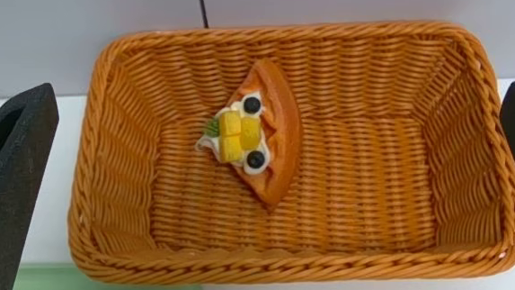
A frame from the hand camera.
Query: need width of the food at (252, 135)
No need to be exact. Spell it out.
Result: Seven centimetres.
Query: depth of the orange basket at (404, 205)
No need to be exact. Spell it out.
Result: Forty-six centimetres.
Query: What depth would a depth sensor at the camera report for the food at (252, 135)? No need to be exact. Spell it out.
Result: Forty-two centimetres.
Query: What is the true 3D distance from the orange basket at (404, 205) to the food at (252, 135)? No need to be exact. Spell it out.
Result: Fourteen centimetres.
